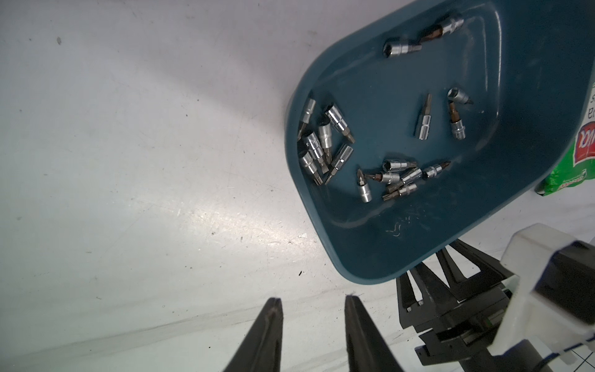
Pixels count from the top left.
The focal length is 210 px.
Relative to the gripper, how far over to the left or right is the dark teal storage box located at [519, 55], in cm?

right by 19.8

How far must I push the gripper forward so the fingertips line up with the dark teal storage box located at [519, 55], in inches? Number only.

6.1

